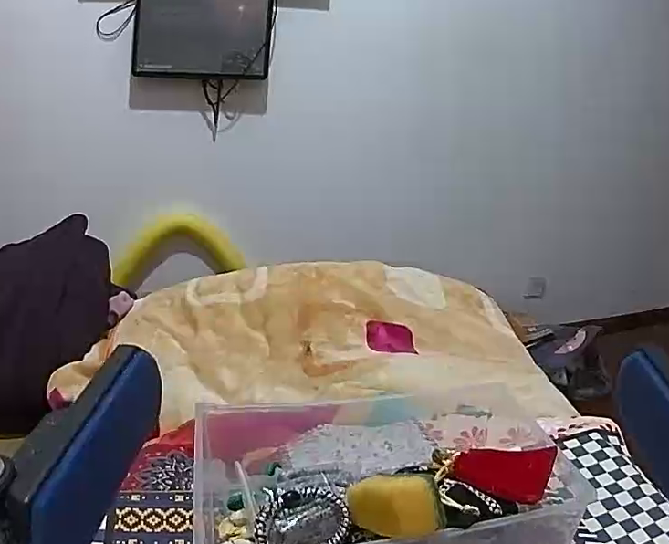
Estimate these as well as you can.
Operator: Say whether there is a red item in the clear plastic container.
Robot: Yes, there is.
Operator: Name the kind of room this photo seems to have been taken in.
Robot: A bedroom
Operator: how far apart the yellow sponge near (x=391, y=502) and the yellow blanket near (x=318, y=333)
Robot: ~0.64 metres.
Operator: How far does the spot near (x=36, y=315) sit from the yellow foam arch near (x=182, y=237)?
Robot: ~0.84 metres.
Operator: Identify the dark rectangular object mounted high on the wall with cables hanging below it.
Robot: A screen or monitor
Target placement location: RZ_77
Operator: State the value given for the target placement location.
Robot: RZ_77
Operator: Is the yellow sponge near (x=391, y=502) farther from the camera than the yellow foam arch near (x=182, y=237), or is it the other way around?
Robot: The yellow foam arch.
